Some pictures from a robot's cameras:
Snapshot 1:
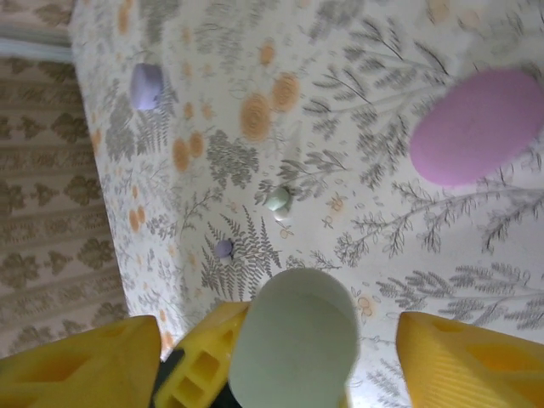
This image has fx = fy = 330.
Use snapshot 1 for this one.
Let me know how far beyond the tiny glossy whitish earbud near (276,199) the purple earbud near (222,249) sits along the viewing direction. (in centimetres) Roughly 7.4 cm
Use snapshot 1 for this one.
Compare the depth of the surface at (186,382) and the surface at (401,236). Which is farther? The surface at (401,236)
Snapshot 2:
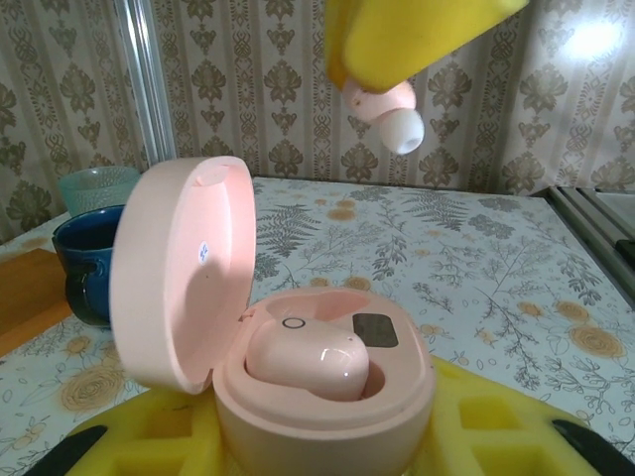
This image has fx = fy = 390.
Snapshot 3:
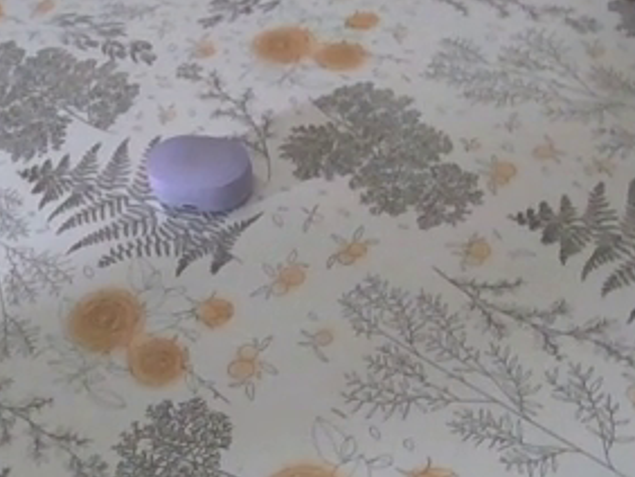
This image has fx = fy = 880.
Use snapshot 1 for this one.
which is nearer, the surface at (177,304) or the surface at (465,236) The surface at (465,236)
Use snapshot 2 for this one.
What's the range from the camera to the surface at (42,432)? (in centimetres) Roughly 24.9 cm
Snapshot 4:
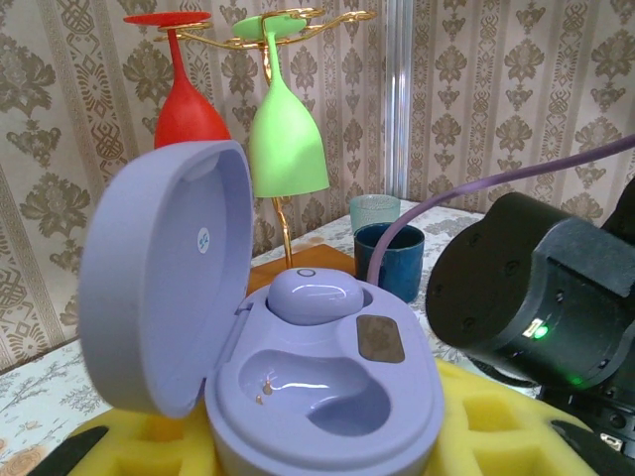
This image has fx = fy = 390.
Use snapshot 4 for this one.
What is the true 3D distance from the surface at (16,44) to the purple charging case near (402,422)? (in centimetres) Roughly 49.8 cm
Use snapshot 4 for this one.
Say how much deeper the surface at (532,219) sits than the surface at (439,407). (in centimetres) Roughly 8.3 cm
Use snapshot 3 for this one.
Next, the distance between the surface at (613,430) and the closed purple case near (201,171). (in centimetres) Roughly 24.1 cm
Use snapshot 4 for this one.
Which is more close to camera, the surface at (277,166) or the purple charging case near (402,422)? The purple charging case near (402,422)
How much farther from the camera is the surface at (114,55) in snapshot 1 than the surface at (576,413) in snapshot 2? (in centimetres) 25.8 cm
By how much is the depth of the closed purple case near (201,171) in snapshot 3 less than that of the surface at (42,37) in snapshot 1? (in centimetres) 21.9 cm
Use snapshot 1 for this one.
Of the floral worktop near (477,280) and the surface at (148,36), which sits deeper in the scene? The surface at (148,36)
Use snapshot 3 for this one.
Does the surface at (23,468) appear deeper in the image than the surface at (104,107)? No
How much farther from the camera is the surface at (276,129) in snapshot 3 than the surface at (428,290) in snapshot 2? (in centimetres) 14.7 cm
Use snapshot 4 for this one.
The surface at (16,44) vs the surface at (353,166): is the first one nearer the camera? Yes
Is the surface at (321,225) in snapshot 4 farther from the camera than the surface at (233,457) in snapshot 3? Yes
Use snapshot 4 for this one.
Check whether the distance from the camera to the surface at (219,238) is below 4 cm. No
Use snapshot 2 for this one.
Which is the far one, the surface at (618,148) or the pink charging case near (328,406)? The surface at (618,148)
